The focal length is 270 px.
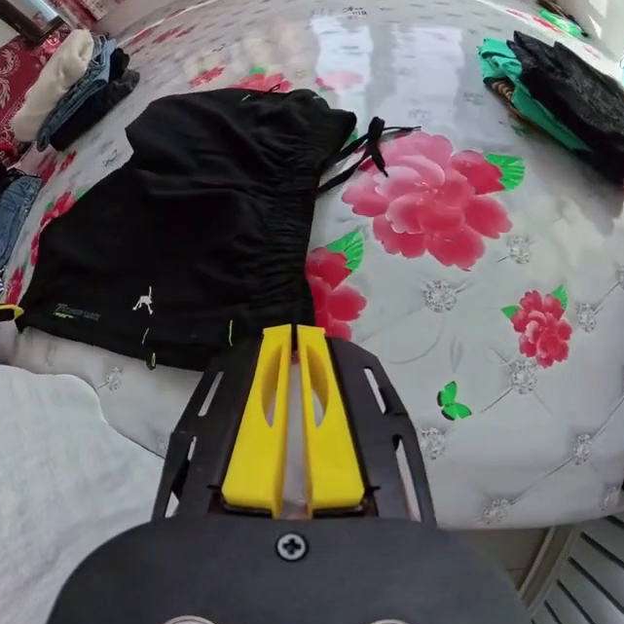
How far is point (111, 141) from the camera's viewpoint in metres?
0.435

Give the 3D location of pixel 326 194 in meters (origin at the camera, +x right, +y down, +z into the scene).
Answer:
(0.018, -0.132, 0.293)

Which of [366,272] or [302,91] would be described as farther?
[302,91]

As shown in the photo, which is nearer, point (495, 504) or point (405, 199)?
point (495, 504)

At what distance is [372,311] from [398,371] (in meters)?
0.060

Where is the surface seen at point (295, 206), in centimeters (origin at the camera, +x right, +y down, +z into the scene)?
(-1.6, -11.2, 28.1)

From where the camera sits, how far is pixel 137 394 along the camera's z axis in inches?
10.62

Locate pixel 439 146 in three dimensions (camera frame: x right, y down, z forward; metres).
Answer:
(0.160, -0.204, 0.287)

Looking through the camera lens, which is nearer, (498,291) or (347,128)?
(498,291)

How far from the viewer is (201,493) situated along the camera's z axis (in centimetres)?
5.3

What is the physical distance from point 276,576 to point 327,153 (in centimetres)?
35.2

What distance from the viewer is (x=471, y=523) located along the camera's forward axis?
0.610ft

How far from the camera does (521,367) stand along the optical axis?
21.2cm

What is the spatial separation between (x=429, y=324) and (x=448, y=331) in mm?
18

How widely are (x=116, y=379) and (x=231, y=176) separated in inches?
11.26

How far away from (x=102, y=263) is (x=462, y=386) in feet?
1.445

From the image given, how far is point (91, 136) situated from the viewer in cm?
47.9

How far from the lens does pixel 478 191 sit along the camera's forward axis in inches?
10.34

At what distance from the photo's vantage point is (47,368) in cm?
30.1

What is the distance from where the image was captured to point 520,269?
9.23 inches

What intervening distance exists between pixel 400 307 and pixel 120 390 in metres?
0.336
